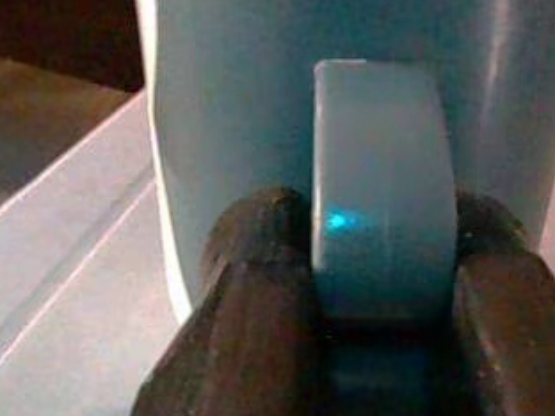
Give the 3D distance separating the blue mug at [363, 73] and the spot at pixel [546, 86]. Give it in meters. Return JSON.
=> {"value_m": 0.041}
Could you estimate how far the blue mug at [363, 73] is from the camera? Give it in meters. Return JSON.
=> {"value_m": 0.095}
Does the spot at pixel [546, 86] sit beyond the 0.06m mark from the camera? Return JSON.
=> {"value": true}
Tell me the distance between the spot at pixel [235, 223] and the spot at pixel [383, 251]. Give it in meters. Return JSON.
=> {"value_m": 0.020}
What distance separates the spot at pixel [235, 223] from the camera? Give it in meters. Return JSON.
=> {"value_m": 0.086}
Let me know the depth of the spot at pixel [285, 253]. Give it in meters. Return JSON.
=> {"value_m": 0.077}
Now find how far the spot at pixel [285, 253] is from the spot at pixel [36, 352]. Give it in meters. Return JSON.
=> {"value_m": 0.118}
